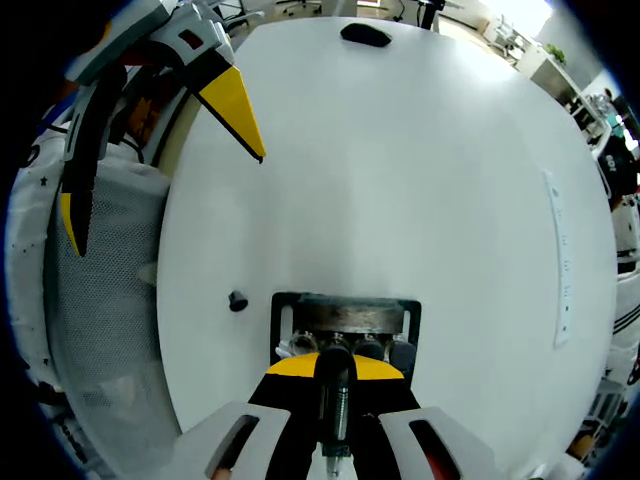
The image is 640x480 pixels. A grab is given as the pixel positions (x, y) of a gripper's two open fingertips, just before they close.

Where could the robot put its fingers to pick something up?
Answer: [[236, 280], [245, 321]]

